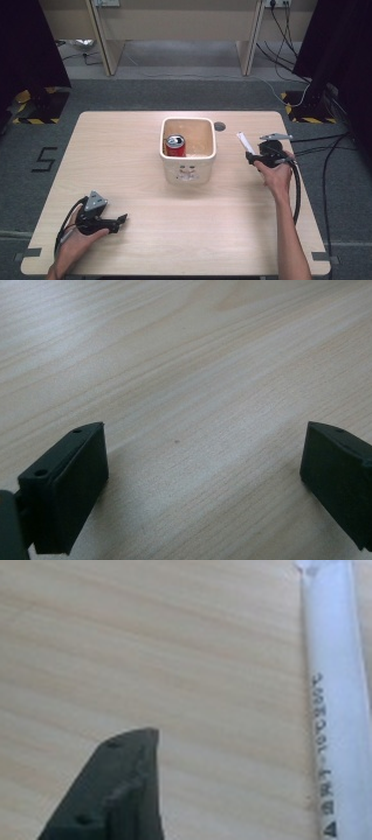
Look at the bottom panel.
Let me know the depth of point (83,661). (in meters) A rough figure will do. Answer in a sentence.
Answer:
Looking through the camera, point (83,661) is about 0.21 m away.
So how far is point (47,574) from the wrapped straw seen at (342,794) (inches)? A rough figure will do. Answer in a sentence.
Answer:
The distance separating point (47,574) and the wrapped straw seen at (342,794) is roughly 6 in.
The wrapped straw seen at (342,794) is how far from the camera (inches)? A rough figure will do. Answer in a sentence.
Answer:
The wrapped straw seen at (342,794) sits 6 in from the camera.
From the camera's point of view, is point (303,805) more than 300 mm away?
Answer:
no
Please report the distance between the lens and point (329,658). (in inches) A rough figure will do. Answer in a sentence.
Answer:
The distance between the lens and point (329,658) is 7 in.
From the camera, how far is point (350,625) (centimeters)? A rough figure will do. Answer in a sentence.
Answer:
Relative to the camera, point (350,625) sits at a depth of 19 cm.
